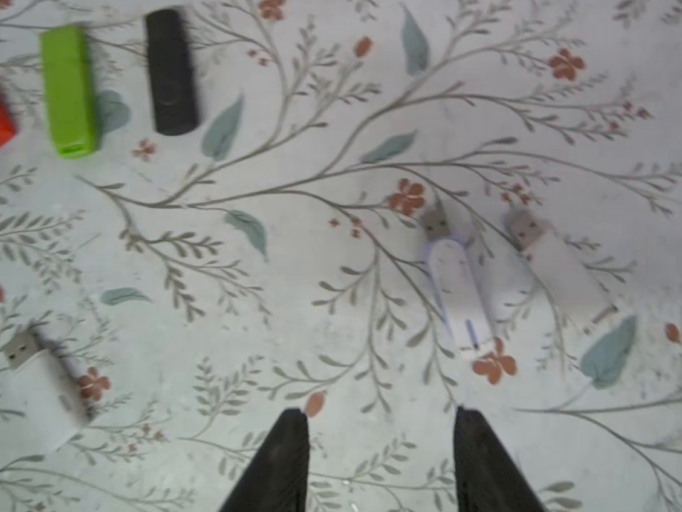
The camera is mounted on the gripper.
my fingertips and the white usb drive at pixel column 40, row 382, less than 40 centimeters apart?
Yes.
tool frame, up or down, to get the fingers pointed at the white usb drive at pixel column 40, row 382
Down.
